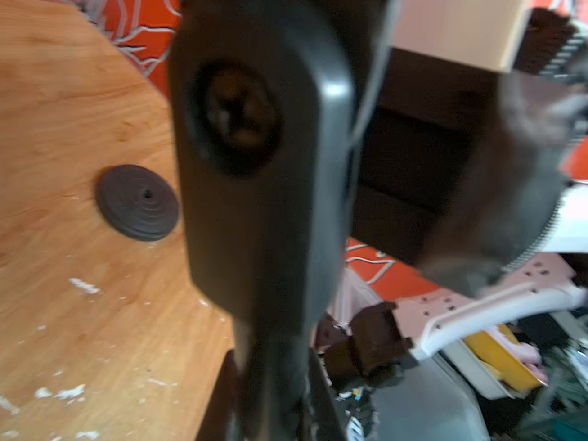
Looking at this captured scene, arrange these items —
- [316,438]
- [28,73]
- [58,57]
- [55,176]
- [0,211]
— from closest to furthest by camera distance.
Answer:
[316,438] < [0,211] < [55,176] < [28,73] < [58,57]

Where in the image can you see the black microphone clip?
(254, 142)

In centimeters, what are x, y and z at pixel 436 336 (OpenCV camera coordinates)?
(17.2, 13.1, 40.0)

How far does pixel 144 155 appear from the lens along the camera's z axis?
45.9 centimetres

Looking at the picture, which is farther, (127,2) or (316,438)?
(127,2)

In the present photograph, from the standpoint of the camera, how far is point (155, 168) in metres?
0.462

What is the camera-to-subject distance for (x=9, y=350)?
23.3 cm

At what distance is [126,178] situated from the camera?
15.06 inches

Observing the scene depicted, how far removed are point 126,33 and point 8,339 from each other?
63.5 cm

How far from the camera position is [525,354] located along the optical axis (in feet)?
2.989

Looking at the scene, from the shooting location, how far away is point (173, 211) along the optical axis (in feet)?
1.368

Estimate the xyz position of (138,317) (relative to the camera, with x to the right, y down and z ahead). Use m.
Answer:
(-0.169, 0.097, 0.324)

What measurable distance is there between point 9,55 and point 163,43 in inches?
12.22

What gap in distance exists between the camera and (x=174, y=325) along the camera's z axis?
349mm

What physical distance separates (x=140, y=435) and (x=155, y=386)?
3.8 centimetres

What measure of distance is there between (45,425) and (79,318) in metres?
0.080

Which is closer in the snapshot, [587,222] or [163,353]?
[587,222]

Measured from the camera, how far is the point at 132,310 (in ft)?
1.060
